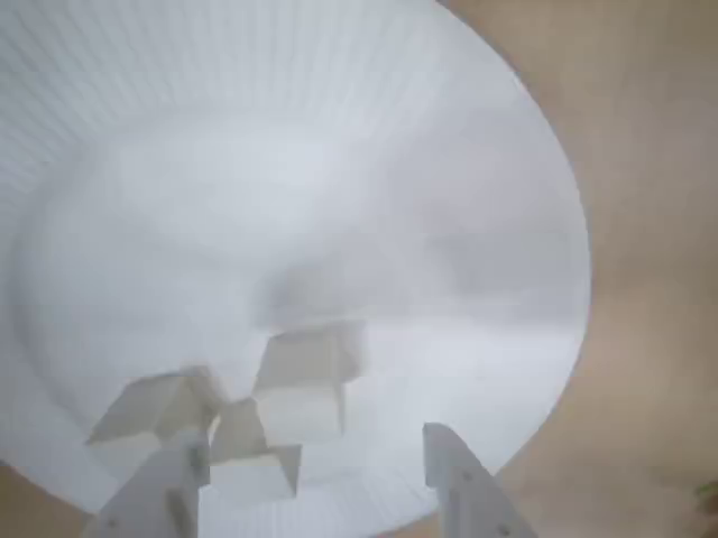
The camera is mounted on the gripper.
Q: Looking at this photo, what's the depth of pixel <438, 235> in mm? No need to be exact. Leave out the unit.
A: 111
Q: how far away is pixel <509, 291> from the camera in this shot
Report lengths in mm. No need to be exact. Leave out the unit.
A: 119
Q: Where along the depth axis is pixel <210, 297>, counting from the camera in mm? No need to be exact. Leave out the unit.
A: 121
Q: Where along the depth axis is pixel <401, 284>, counting from the camera in mm? No need to be exact. Leave out the unit.
A: 119
Q: Give the depth of pixel <388, 207> relative to the camera. Report lengths in mm. No need to be exact. Leave out the unit.
A: 108
Q: Distance from pixel <388, 207> to pixel <430, 323> in mm? No need to be exact. Leave out the unit.
A: 41
